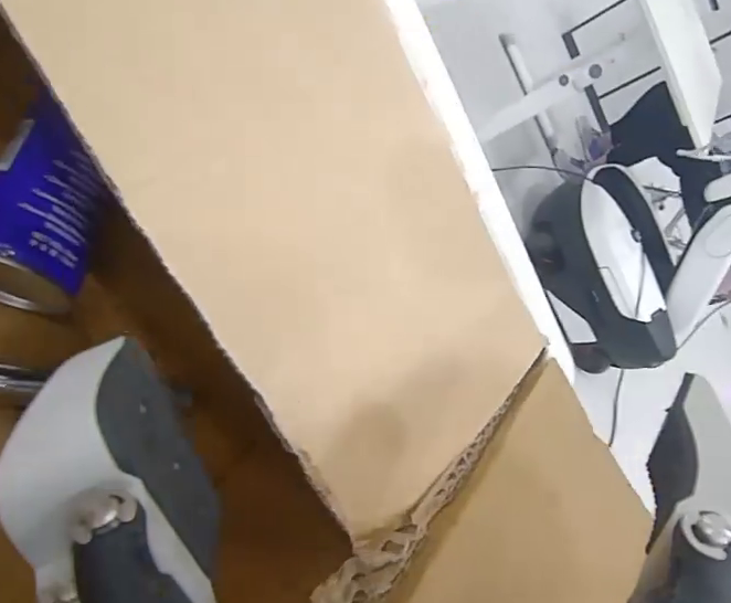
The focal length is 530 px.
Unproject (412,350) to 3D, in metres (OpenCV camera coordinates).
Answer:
(0.015, 0.016, 0.167)

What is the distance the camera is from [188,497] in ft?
0.32

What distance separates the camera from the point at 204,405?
0.27 meters

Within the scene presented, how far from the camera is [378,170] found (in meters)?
0.17

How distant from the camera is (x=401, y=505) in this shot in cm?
15.6

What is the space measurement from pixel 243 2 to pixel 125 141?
0.06m

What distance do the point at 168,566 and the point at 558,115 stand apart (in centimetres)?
253.9

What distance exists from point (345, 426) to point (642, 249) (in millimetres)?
1798

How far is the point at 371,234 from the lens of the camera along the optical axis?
0.16 meters

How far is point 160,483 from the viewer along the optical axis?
0.295 ft

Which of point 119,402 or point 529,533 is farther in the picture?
point 529,533

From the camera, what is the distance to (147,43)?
0.13m

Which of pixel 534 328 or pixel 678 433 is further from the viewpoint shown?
pixel 534 328

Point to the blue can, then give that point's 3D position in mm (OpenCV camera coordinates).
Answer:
[27, 219], at (-121, -29, 199)

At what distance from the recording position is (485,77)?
200.6cm

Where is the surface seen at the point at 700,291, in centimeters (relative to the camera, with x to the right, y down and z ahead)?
(109.0, -3.8, 162.5)

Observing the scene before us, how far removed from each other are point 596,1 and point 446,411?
376.2 cm

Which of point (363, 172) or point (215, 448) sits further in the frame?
point (215, 448)
